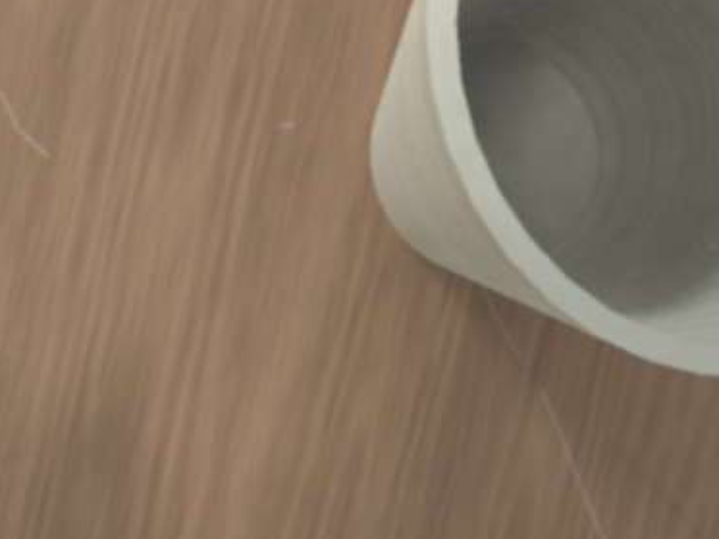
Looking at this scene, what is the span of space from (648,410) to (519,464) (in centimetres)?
3.1

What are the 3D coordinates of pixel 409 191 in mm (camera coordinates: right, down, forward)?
(7, -11, 141)

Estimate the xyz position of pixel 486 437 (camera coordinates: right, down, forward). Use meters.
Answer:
(0.026, 0.035, 0.199)

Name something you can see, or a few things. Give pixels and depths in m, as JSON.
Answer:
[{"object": "cup", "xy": [708, 139], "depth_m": 0.161}]

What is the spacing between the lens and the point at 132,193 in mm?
189

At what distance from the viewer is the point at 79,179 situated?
188 mm

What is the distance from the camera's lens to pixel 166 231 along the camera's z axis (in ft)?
0.623

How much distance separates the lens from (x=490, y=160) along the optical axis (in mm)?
195

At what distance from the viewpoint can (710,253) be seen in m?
0.144

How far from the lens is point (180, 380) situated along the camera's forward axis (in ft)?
0.623

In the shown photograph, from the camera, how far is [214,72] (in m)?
0.191

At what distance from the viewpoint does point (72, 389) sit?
187 mm
